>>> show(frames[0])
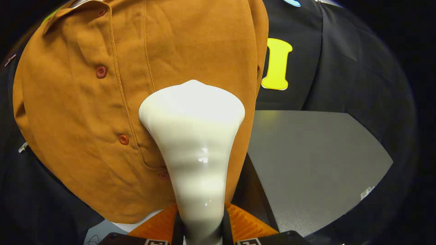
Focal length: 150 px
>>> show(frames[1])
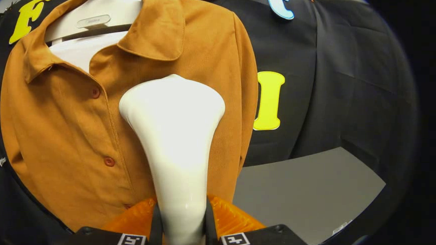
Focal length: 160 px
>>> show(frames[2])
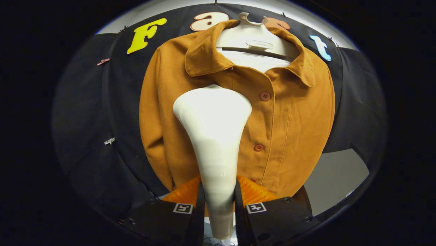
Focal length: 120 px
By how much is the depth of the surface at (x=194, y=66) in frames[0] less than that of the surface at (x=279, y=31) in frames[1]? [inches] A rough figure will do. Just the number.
20
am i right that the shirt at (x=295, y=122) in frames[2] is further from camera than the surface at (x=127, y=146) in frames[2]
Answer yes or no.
No
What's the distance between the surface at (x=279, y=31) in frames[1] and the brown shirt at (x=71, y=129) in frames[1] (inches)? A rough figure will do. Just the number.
35
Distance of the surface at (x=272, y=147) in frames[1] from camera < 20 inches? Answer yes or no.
No
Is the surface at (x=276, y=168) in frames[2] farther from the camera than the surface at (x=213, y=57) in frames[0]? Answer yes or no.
Yes
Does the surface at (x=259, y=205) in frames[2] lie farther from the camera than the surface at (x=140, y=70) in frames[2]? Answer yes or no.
No
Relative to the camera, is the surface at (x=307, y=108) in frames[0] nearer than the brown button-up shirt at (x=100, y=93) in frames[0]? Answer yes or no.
No
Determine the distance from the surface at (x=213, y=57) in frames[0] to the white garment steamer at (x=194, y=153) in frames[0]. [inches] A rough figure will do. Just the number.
4
